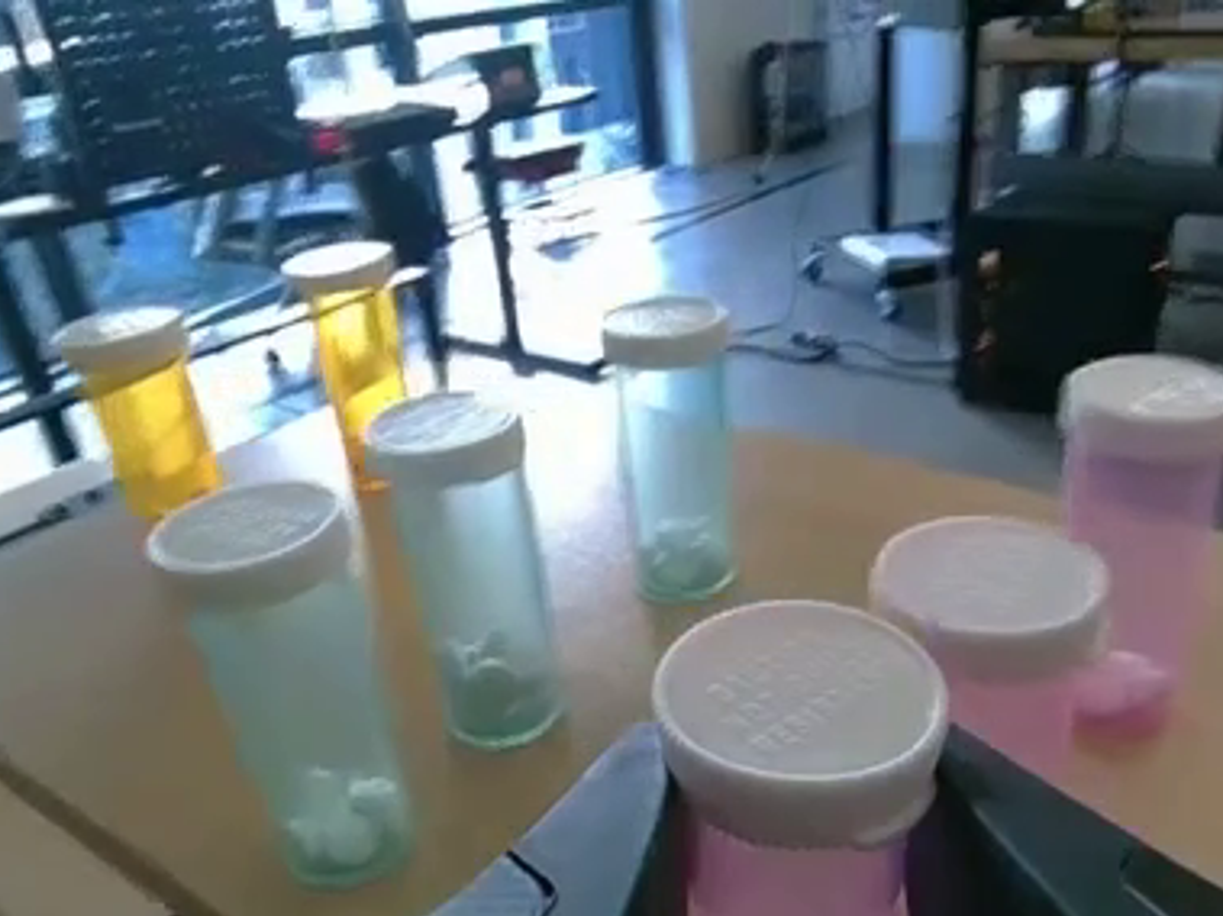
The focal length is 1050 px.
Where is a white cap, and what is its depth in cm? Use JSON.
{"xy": [798, 691], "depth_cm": 9.3}
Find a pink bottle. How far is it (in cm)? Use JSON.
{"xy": [1156, 408], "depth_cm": 15.7}
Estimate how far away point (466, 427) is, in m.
0.165
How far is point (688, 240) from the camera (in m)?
4.069
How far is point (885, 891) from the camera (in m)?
0.093
